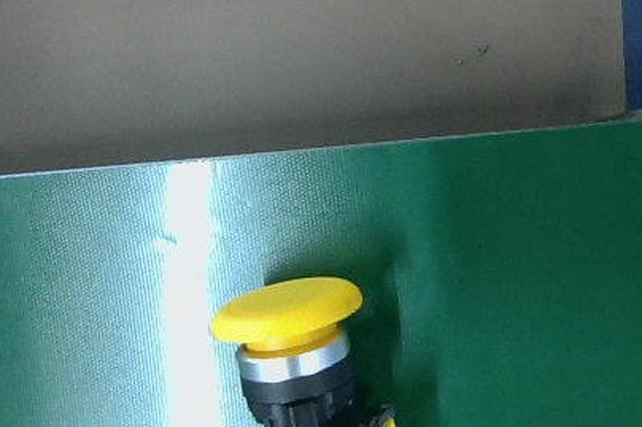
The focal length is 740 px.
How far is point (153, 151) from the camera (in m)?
0.28
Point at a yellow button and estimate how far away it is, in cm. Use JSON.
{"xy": [293, 315], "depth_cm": 19.2}
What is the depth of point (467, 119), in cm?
27.2
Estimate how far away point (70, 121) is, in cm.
28.7
